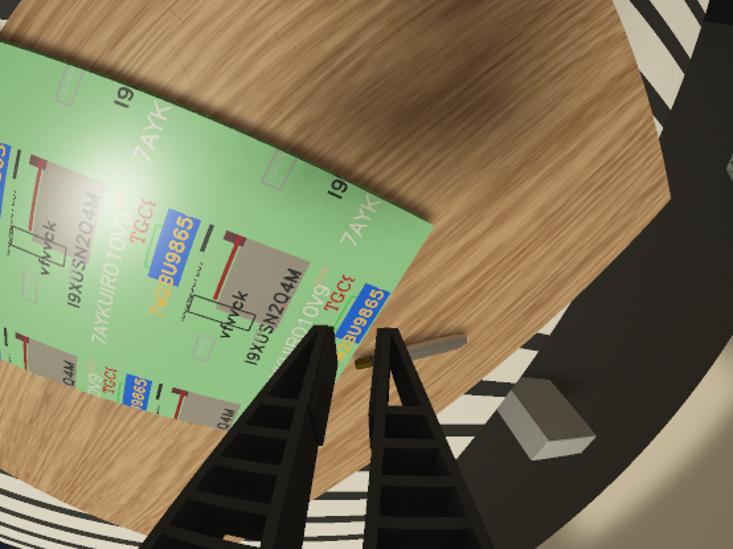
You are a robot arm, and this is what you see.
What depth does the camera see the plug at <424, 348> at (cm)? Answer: 22.3
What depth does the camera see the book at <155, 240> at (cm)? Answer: 15.0
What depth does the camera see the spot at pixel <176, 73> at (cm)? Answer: 12.8
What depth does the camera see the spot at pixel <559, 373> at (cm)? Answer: 171.7
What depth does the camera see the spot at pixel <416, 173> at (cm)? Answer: 17.8
